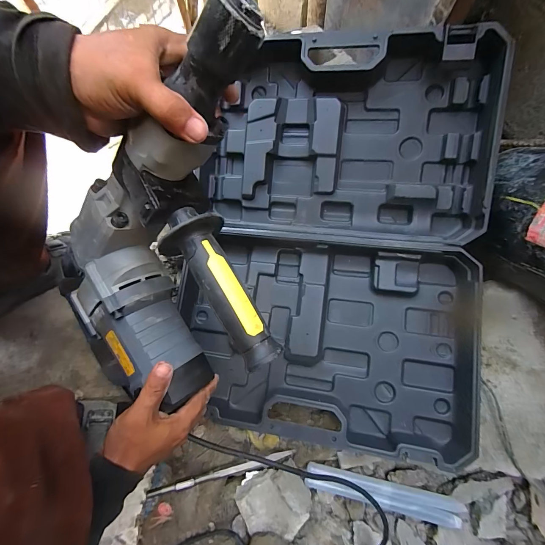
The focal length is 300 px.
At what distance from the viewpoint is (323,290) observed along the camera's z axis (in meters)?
0.57

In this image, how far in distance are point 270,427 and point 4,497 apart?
40.7 centimetres

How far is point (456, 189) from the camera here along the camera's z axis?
21.91 inches

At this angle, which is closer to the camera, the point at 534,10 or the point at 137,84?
the point at 137,84

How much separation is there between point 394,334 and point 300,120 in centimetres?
45.7

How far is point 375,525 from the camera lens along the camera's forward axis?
59.2cm

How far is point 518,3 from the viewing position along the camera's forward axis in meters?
0.59

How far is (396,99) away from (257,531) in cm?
84.8

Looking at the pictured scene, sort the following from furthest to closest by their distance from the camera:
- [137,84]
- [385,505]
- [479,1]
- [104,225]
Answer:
[479,1] → [385,505] → [104,225] → [137,84]

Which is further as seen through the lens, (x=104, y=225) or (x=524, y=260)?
(x=524, y=260)

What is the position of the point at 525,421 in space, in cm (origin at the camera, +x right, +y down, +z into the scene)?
(46.9, 27.7, 55.6)

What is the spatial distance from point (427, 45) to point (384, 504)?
844 millimetres

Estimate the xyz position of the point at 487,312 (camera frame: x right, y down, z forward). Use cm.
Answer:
(42.1, 7.9, 58.6)

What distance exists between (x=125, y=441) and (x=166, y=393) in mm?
56

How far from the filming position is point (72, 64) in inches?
8.10

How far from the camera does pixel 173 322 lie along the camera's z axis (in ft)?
1.21

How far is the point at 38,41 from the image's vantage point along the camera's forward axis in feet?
0.65

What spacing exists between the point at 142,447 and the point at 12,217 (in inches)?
14.87

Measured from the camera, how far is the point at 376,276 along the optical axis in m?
0.57

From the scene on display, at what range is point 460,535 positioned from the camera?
0.58m

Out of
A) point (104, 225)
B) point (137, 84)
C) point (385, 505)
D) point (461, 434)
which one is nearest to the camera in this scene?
point (137, 84)

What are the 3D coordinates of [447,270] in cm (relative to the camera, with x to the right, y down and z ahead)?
(33.0, -0.4, 56.6)
